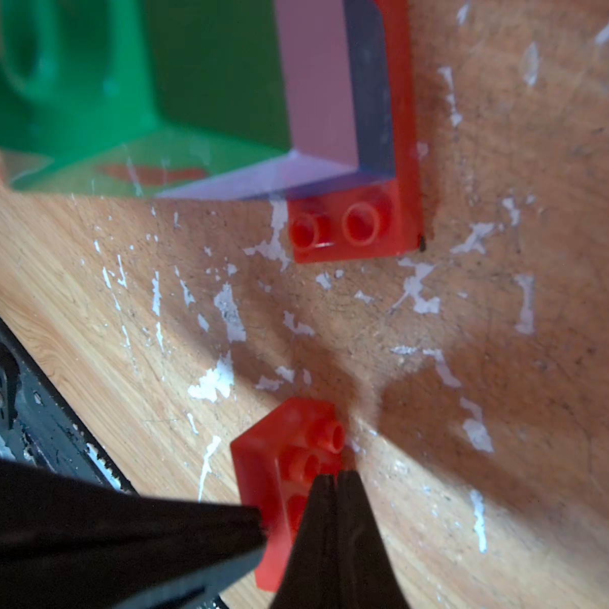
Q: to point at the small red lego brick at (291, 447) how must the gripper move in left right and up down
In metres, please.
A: left 0.014 and up 0.006
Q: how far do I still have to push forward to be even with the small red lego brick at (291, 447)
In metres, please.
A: 0.009
